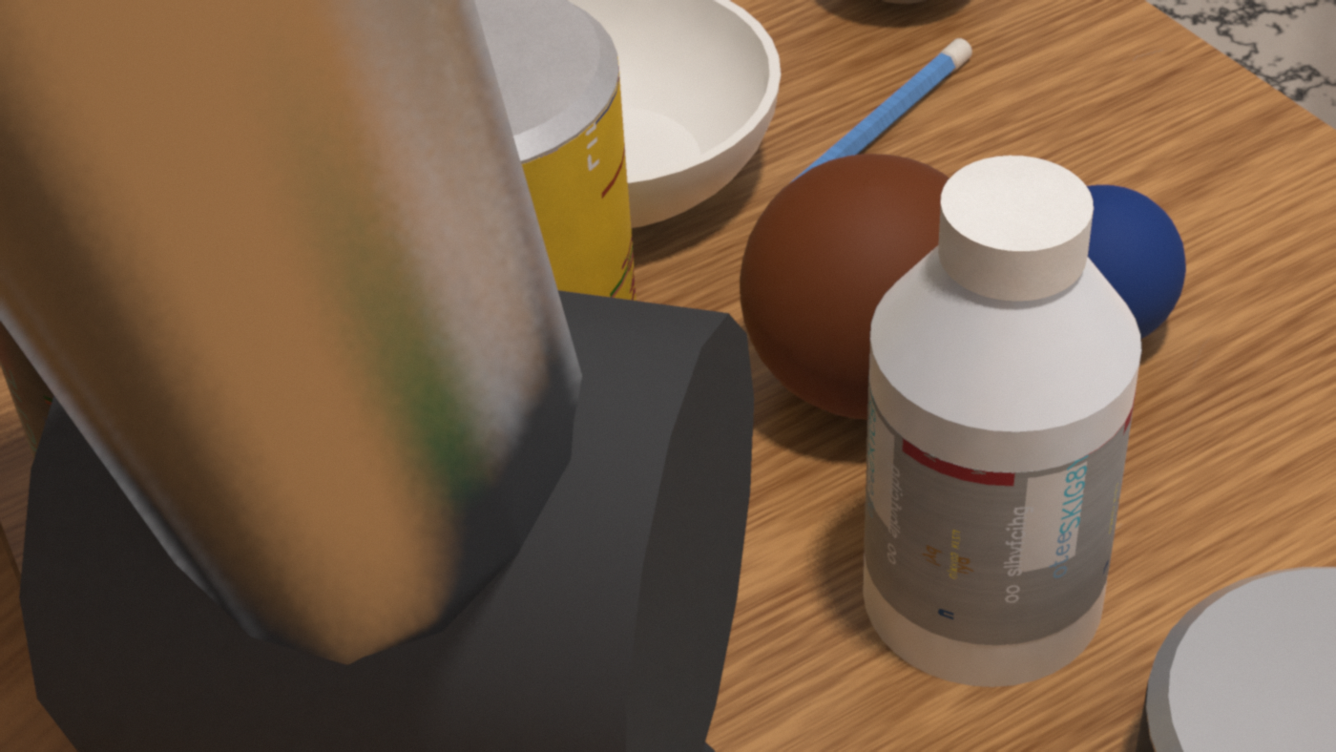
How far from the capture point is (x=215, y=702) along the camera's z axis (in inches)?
12.51

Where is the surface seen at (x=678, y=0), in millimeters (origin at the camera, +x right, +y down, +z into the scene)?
(3, -112, 639)

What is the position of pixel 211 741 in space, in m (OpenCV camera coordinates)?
(-0.069, 0.055, 0.325)

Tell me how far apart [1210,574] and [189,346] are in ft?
1.099

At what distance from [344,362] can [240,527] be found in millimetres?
40

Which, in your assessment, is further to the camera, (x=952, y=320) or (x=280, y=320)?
(x=952, y=320)

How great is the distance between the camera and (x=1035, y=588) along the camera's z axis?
466mm

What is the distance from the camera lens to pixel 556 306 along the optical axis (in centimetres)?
29.2

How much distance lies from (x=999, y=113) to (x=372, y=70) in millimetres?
451

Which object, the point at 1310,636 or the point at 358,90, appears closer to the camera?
the point at 358,90

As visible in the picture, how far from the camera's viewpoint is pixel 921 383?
0.438 m

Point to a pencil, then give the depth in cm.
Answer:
[898, 102], 63.9 cm

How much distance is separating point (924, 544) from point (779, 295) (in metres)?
0.082

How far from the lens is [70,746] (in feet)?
1.255

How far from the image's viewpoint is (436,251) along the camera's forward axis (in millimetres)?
242

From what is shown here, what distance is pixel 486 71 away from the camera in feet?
0.810

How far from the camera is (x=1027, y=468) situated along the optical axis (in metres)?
0.439

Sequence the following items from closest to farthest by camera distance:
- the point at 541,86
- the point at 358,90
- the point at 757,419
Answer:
1. the point at 358,90
2. the point at 541,86
3. the point at 757,419
